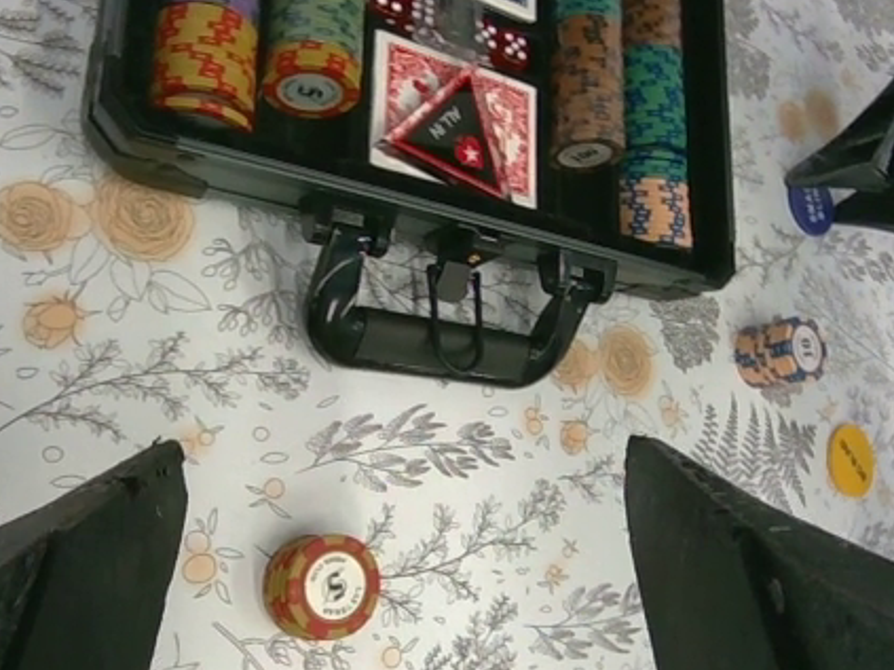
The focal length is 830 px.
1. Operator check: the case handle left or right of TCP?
Left
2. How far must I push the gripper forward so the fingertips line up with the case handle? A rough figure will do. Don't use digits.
Fourteen centimetres
